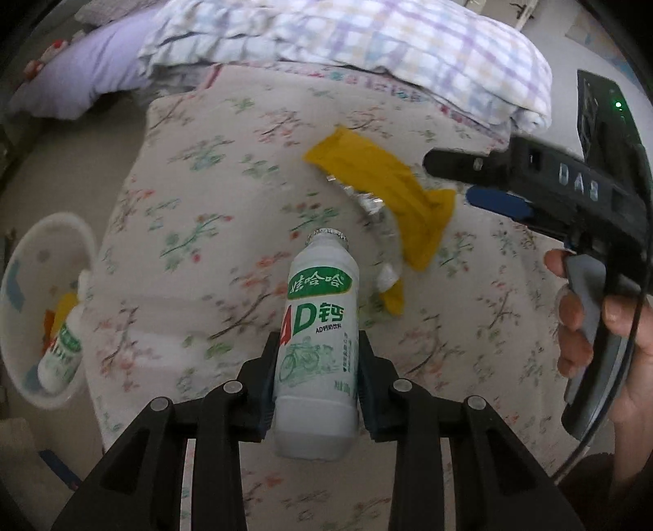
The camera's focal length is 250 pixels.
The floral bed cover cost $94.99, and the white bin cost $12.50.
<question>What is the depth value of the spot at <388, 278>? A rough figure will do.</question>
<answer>17 cm.</answer>
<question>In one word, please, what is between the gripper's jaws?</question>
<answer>Bottle</answer>
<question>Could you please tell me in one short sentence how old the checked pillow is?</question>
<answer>I'm sorry, but I can't tell the pillow's age from a photo.</answer>
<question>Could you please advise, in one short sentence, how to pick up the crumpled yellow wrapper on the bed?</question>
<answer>Please pinch a fold of it gently and lift slowly, in case anything inside spills out.</answer>
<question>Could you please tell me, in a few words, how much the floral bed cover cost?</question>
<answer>It cost $94.99.</answer>
